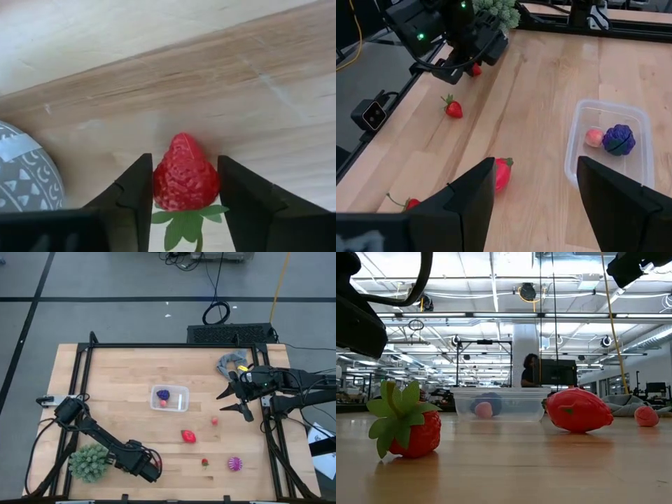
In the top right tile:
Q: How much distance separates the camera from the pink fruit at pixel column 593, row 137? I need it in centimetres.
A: 38.8 cm.
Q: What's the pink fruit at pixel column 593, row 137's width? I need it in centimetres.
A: 2.9 cm.
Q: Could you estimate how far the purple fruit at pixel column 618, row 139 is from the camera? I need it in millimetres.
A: 363 mm.
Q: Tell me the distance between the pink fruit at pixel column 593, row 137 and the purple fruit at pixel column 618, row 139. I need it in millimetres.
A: 41 mm.
